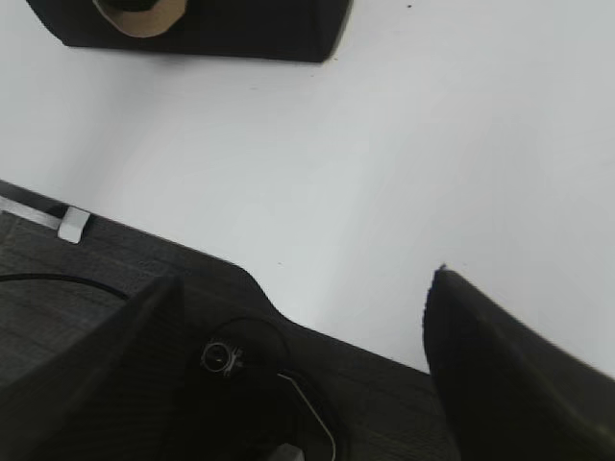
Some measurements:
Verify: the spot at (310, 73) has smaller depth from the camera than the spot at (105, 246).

Yes.

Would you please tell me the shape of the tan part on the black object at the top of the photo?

It has a rounded, curved edge.

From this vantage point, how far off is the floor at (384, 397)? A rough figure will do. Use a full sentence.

The scene depth at the floor at (384, 397) is 1037 millimeters.

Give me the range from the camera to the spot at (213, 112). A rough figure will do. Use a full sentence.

The spot at (213, 112) has a depth from the camera of 381 millimeters.

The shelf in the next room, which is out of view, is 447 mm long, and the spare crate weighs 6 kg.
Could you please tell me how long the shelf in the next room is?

447 mm

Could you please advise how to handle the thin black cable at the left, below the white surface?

Gently, without yanking it

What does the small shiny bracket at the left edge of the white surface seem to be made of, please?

Metal, by the look of it

